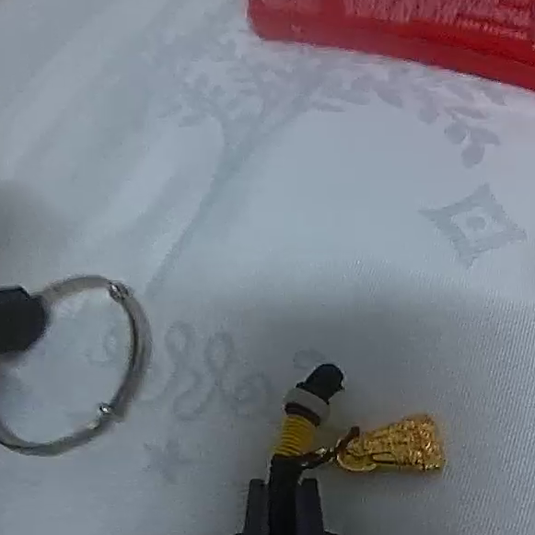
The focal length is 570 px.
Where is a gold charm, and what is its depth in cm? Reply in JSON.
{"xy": [410, 444], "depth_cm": 12.8}
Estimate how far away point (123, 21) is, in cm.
30.3
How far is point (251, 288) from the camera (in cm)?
16.6
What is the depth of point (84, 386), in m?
0.162
